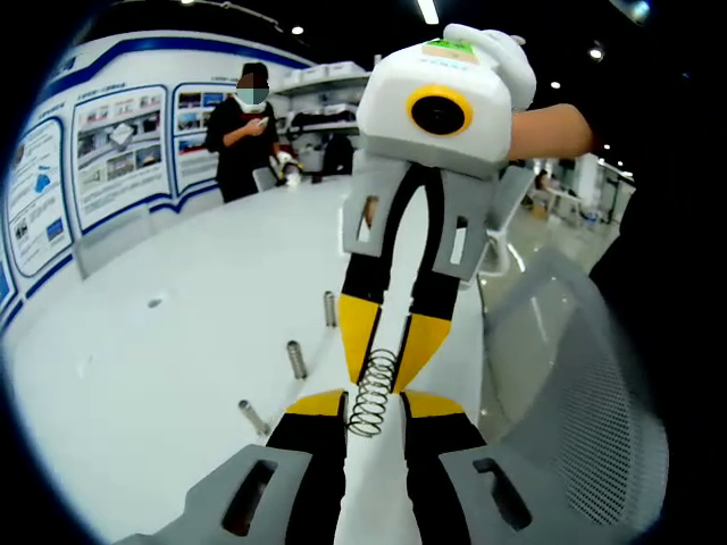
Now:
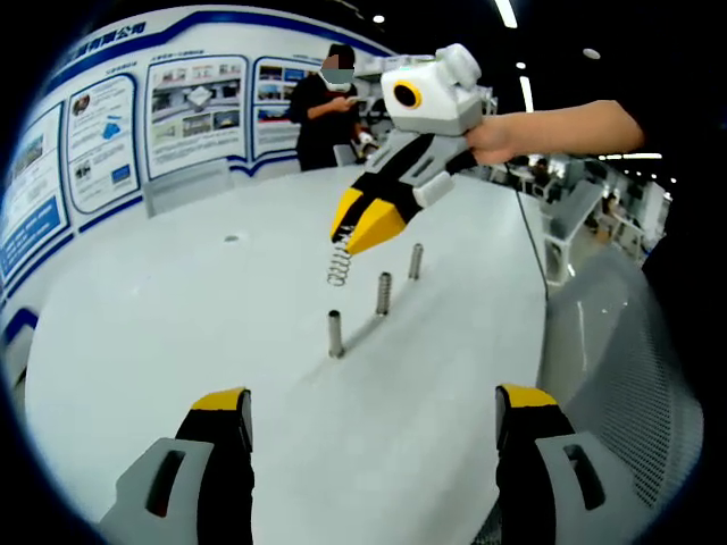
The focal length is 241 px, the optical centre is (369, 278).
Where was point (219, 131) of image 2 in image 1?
[143, 169]
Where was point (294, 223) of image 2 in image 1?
[212, 273]
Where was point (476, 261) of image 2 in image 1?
[401, 286]
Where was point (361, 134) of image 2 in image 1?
[280, 153]
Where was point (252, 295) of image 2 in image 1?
[179, 371]
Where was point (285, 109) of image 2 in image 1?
[204, 137]
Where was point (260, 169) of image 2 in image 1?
[186, 204]
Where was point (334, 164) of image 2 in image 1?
[255, 190]
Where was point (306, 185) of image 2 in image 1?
[225, 222]
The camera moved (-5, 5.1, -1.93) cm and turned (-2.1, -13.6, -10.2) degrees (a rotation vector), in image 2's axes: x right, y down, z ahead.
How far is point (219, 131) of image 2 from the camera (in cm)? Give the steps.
In image 1: (143, 169)
Lens distortion: too large to triangulate
Estimated depth ≈ 149.5 cm
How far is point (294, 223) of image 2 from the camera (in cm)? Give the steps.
In image 1: (212, 273)
Lens distortion: too large to triangulate
Estimated depth ≈ 55.0 cm
